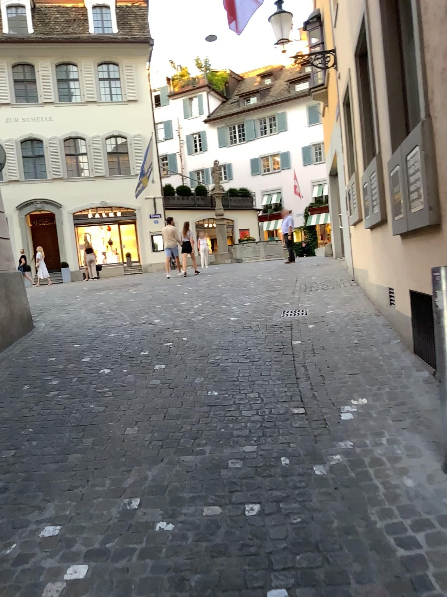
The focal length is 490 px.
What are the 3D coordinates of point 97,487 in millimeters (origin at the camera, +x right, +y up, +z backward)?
(-696, -1089, -2758)

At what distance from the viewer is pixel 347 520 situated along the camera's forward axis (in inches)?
90.3

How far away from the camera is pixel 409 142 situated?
3.68 m

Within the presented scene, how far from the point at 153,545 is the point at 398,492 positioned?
1219 mm

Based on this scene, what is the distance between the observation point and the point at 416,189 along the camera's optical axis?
3662mm

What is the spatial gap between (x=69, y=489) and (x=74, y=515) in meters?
0.28

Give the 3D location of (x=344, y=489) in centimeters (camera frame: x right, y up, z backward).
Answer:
(63, -101, -254)

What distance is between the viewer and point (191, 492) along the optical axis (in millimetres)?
2627

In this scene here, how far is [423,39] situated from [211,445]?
2982 mm

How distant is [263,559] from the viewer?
2070mm

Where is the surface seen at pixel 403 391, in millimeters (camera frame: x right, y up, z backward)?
(1360, -752, -3730)

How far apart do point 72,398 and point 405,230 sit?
3131 millimetres

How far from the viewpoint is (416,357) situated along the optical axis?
4531 mm

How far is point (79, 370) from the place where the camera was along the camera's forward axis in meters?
4.95

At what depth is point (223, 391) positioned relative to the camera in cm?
409

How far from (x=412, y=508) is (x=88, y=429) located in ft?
7.33

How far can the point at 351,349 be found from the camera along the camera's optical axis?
4914mm

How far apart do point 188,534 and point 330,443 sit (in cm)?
116
